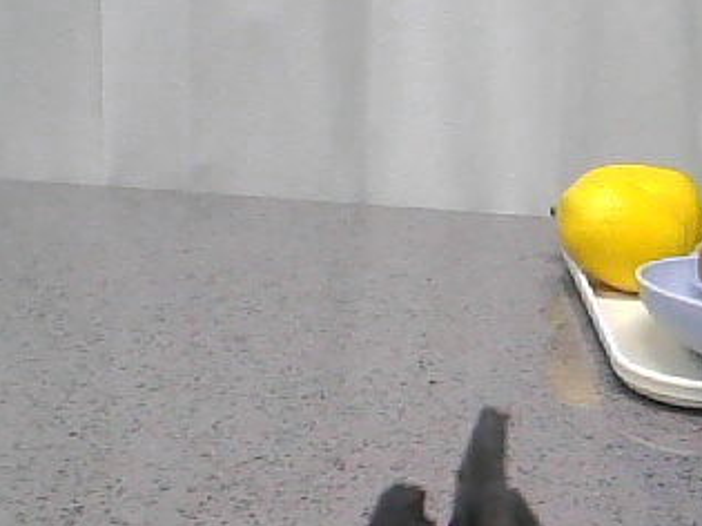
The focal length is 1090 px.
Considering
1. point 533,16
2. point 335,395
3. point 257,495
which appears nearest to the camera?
point 257,495

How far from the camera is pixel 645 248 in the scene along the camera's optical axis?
1.875 ft

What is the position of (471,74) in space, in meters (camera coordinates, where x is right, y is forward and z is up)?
(0.085, 0.777, 0.133)

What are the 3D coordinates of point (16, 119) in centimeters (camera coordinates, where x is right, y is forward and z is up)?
(-23.2, 80.6, 10.0)

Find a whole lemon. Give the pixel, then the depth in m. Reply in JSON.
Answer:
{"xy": [634, 223], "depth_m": 0.571}

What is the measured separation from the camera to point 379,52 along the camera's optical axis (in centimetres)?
77.8

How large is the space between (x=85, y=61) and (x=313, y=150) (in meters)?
0.165

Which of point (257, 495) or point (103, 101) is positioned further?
point (103, 101)

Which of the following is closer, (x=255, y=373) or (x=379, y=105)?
(x=255, y=373)

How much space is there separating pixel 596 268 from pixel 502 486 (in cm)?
48.5

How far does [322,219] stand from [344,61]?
116mm

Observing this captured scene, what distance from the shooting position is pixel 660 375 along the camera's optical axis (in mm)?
437

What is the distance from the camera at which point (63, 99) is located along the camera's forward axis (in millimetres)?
798

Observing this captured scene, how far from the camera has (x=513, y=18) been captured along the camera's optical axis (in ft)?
2.506

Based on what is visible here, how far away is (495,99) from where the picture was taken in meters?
0.780

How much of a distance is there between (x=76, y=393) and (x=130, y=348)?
0.173 ft

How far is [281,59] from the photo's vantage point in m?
0.781

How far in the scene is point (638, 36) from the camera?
2.488 ft
